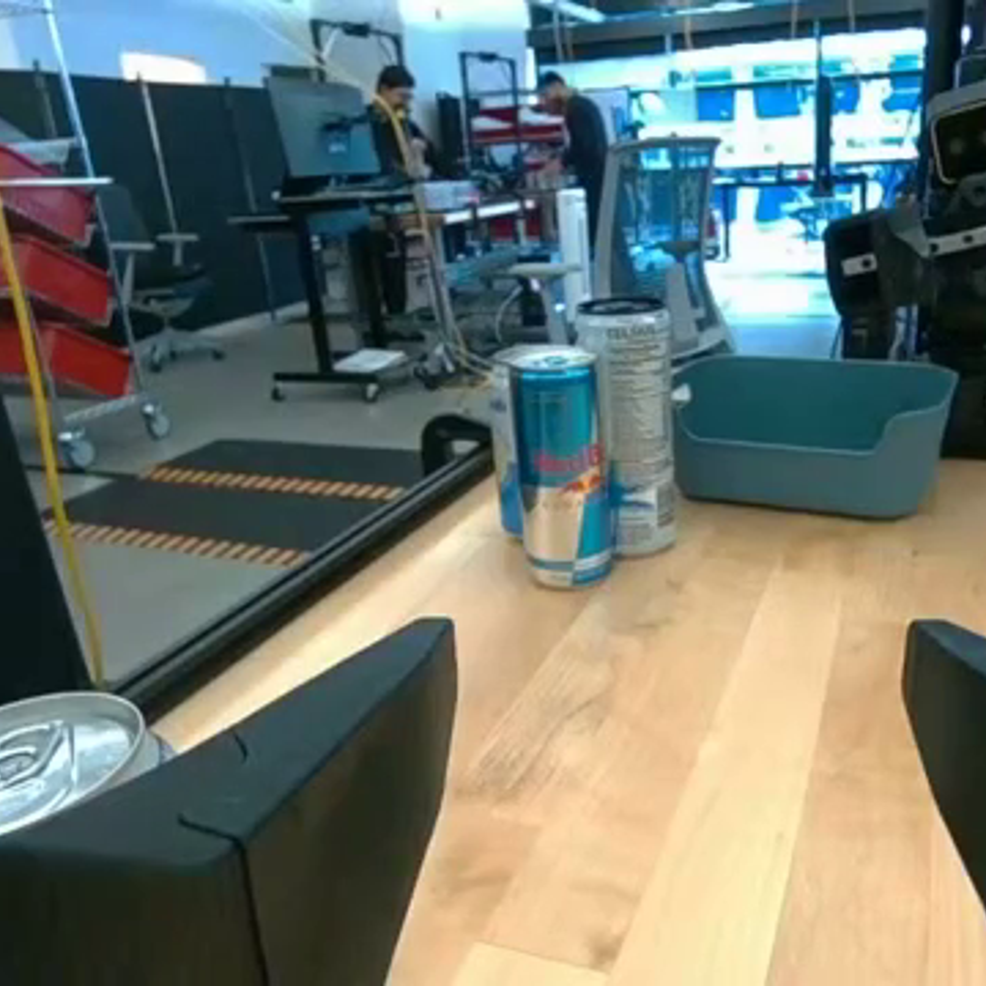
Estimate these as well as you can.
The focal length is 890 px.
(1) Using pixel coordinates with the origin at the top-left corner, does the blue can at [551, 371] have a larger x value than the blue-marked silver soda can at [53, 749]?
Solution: Yes
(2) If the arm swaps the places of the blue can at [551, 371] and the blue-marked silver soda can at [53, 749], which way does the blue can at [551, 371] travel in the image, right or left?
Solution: Left
